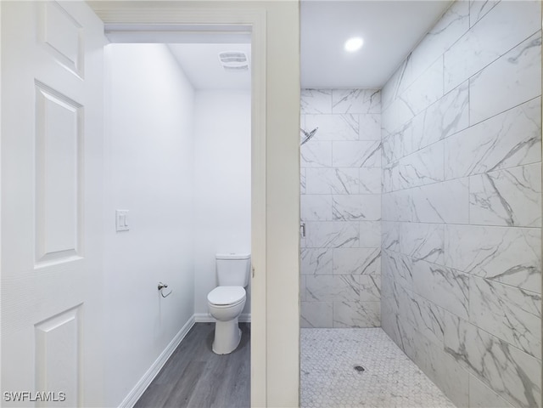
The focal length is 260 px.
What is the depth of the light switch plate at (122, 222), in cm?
145.6
